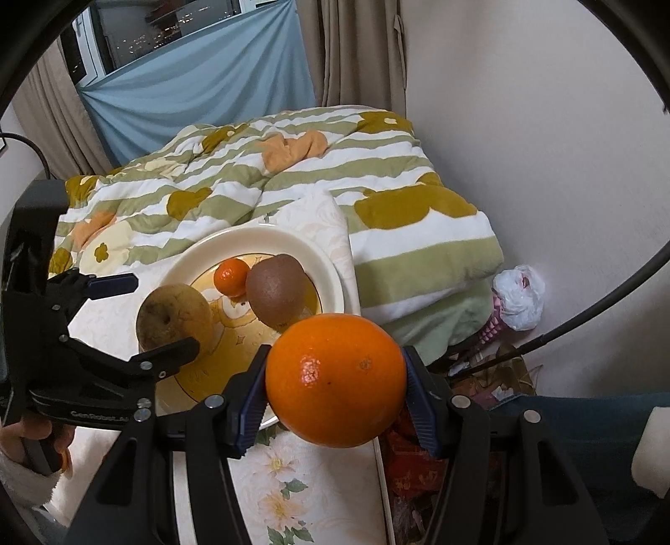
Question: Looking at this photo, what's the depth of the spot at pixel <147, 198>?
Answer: 26.6 inches

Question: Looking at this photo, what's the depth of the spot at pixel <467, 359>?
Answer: 29.8 inches

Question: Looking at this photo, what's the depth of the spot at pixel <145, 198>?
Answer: 26.7 inches

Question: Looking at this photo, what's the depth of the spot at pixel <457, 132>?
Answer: 26.3 inches

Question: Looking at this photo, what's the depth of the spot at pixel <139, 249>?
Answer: 22.7 inches

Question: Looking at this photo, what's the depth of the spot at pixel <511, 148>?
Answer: 18.0 inches

